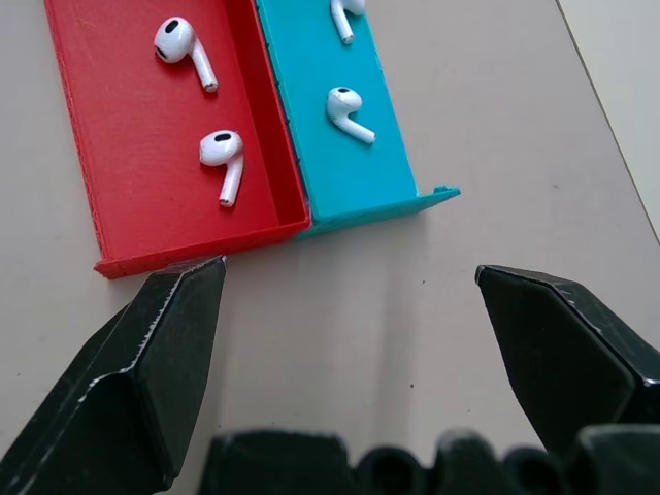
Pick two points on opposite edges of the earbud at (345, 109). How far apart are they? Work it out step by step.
Actual size ≈ 2.3 cm
Endpoints: (337, 88), (357, 138)
Apparent size = √((357 - 337)² + (138 - 88)²) = 54 px
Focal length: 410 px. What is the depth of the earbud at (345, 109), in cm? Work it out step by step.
Depth = focal length × actual size / apparent size = 410 × 2.3 / 54 = 17.5 cm
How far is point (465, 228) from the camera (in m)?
0.208
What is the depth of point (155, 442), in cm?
6.2
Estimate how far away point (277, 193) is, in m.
0.165
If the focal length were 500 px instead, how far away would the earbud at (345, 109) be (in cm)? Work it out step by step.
Depth = focal length × actual size / apparent size = 500 × 2.3 / 54 = 21.3 cm
